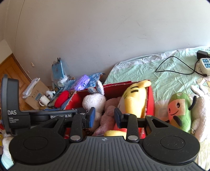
Seen from the camera, the avocado plush at (180, 112) lies at a depth of 7.3 inches.
Seen from the camera, the green sheet at (138, 71) lies at a depth of 20.8 inches.
Seen from the camera, the point at (160, 44) lies at a depth of 19.9 inches.
Seen from the camera, the point at (92, 60) lies at a depth of 32.5 inches.
